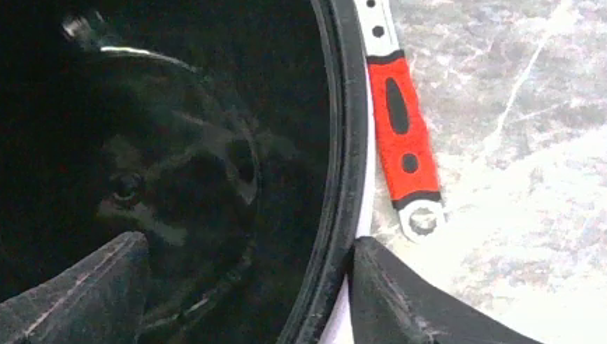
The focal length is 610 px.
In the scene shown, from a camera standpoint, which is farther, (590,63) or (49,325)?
(590,63)

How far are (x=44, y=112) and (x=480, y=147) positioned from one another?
0.999 feet

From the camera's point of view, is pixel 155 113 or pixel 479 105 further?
pixel 479 105

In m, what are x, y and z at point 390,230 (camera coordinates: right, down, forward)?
(0.061, 0.041, 0.435)

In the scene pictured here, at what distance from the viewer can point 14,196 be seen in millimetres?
245

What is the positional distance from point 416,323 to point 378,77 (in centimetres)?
35.0

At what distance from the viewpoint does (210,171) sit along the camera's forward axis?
0.827 feet

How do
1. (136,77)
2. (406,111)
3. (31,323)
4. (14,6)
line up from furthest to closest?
(406,111) > (136,77) > (14,6) > (31,323)

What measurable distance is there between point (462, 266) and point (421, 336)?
370 mm

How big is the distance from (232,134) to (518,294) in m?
0.283

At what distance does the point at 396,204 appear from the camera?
424mm

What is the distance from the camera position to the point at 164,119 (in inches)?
9.94

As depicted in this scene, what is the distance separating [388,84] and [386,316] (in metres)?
0.338

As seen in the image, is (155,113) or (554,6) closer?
(155,113)

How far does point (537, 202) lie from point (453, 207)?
61mm

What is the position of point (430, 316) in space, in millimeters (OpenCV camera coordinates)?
(19, 22, 92)

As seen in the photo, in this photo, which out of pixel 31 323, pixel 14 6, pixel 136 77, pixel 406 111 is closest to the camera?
pixel 31 323

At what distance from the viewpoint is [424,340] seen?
82mm

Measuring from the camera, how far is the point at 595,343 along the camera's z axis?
44.2cm

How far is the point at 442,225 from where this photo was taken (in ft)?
1.412

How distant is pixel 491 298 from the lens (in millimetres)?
438

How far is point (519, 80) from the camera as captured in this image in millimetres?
446

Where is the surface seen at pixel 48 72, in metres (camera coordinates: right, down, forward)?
(-0.107, -0.042, 0.248)
